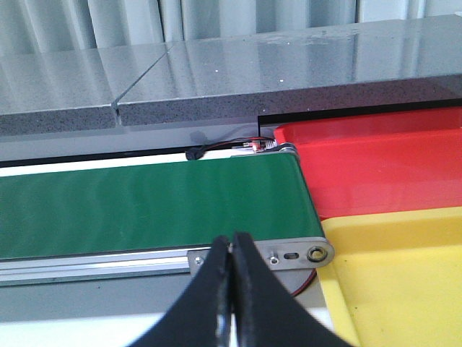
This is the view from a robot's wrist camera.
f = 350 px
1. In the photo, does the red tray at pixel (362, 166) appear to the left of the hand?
Nope
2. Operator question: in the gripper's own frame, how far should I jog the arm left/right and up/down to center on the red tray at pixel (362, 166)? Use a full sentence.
The alignment correction needed for the red tray at pixel (362, 166) in gripper coordinates is 18.2 centimetres to the right and 10.8 centimetres down.
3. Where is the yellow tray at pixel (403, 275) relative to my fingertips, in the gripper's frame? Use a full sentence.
Using the gripper's own axes, the move from the fingertips to the yellow tray at pixel (403, 275) is 15.4 centimetres to the right, 13.6 centimetres down and 17.2 centimetres forward.
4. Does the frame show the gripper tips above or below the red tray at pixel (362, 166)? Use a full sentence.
The gripper tips appear below the red tray at pixel (362, 166) in the frame.
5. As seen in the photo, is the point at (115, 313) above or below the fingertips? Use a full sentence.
In the photo, the point at (115, 313) is below the fingertips.
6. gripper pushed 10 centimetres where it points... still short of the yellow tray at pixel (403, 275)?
Yep
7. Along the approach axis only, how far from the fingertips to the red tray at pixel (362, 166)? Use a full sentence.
The approach-axis offset between the TCP and the red tray at pixel (362, 166) is 37.5 centimetres.
